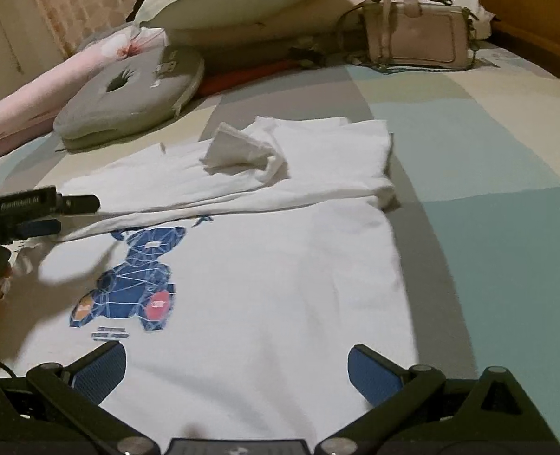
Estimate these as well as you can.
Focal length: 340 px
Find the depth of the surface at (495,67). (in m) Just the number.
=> 0.550
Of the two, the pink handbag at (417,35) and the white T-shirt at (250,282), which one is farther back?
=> pink handbag
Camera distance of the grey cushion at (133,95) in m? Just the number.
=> 0.566
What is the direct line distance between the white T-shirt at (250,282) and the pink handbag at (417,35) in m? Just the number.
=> 0.591
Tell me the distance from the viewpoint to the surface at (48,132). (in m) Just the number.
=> 0.876
